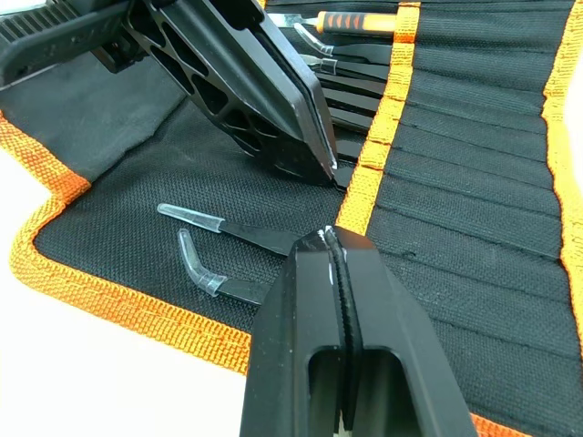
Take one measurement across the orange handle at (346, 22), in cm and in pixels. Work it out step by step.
Actual size ~ 3.8 cm
Endpoints: (317, 21), (394, 25)
Size in pixels = sqrt((394 - 317)**2 + (25 - 21)**2) = 77 px
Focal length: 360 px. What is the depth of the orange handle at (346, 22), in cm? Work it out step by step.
Distance = focal length * actual size / size in pixels = 360 * 3.8 / 77 = 17.8 cm
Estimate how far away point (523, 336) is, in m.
0.095
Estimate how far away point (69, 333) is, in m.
0.101
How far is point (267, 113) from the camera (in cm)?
10.5
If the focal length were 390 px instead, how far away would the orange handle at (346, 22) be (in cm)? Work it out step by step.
Distance = focal length * actual size / size in pixels = 390 * 3.8 / 77 = 19.2 cm
